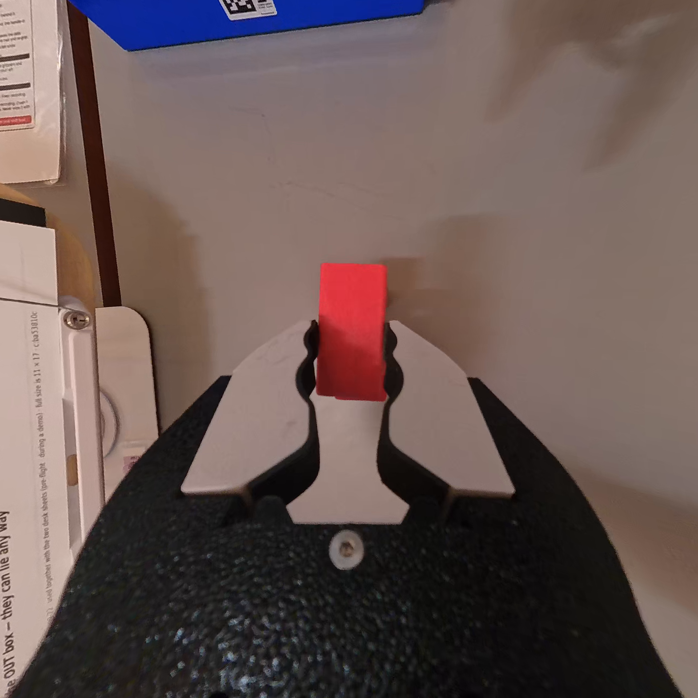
What is the depth separation between the red block @ (351, 332) and the grey table @ (377, 170), the farther of the two in centimeters? Use a full sentence. Answer: The grey table @ (377, 170) sits deeper in the scene than the red block @ (351, 332), by 11.1 cm.
Need depth of point (190, 117) from the camera. Give it in centimeters. Tell me briefly. Answer: In camera coordinates, point (190, 117) has a depth of 26.4 cm.
Camera-to-point (531, 263) range in centimeters? Tell me briefly. Answer: In camera coordinates, point (531, 263) has a depth of 22.9 cm.
Estimate the distance between the camera and point (646, 276). Give it in centimeters. Tell me briefly. Answer: The z-distance from the camera to point (646, 276) is 21.7 cm.
How far away does point (560, 73) sit from the point where this was shot in centimeters? Tell me briefly. Answer: In camera coordinates, point (560, 73) has a depth of 21.8 cm.
